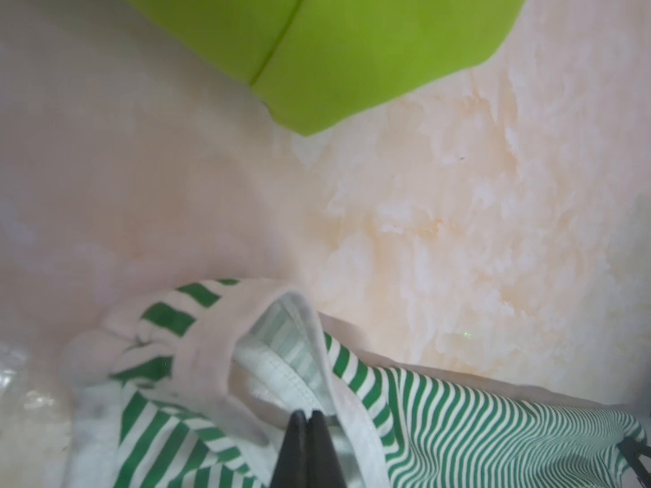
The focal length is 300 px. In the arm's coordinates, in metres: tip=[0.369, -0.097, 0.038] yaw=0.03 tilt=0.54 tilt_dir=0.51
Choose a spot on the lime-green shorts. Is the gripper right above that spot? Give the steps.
Lime-green shorts: at (351, 47)
Spot straight below the gripper: (268, 375)
Gap right in the picture: about 0.005 m
Gap up in the picture: about 0.096 m
Picture right, in the arm's axes = (cos(yaw), sin(yaw)) = (cos(0.03), sin(0.03)) = (1.000, 0.030)
Picture up, in the arm's axes = (-sin(yaw), cos(yaw)) = (-0.030, 1.000)
Move = gap right * picture right + gap up * picture up = 0.005 * (1.000, 0.030) + 0.096 * (-0.030, 1.000) = (0.002, 0.096) m
Target = tip + move = (0.369, -0.097) + (0.002, 0.096) = (0.371, -0.001) m
Distance to move = sqrt(0.002^2 + 0.096^2) = 0.096 m
Lined up (within 0.02 m)? 0.096 >= 0.02, so no
